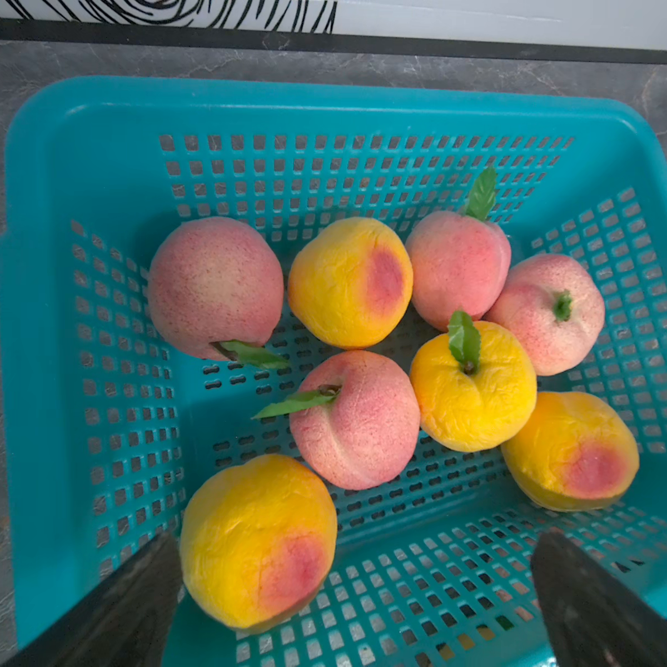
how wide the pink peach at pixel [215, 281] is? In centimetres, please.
Something like 6.6 cm.
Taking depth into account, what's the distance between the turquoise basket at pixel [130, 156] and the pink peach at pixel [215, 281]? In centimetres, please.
About 6.5 cm.
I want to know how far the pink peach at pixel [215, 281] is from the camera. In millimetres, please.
Approximately 178 mm.
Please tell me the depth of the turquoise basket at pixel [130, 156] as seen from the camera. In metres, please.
That's 0.172 m.
